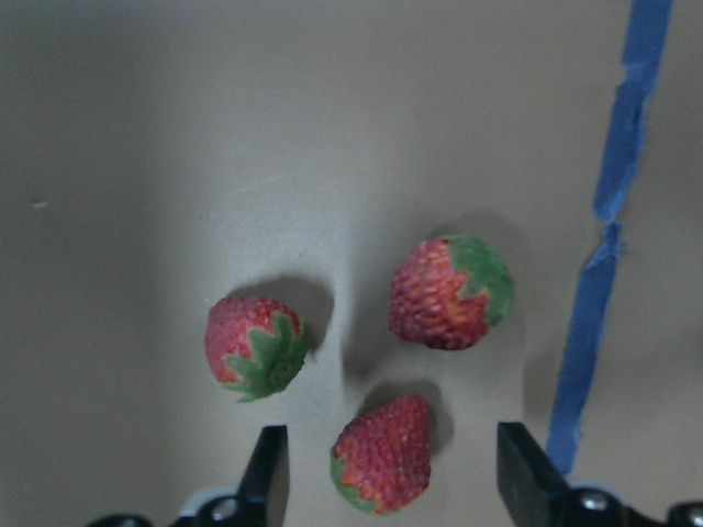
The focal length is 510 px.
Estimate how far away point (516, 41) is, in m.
0.14
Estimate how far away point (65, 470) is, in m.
0.21
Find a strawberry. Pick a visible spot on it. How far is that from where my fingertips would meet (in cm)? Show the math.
Where the fingertips would meet: at (391, 448), depth ≈ 16.0 cm
Strawberry: at (379, 471), depth ≈ 15.3 cm
Ahead = object depth - fingertip depth = 15.3 - 16.0 = -0.7 cm
Right of the fingertips ≈ -0.4 cm
Down from the fingertips ≈ 0.4 cm
Straight-line distance = √(ahead² + right² + down²) = √((-0.7)² + (-0.4)² + 0.4²) = 0.9 cm
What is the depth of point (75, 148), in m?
0.17
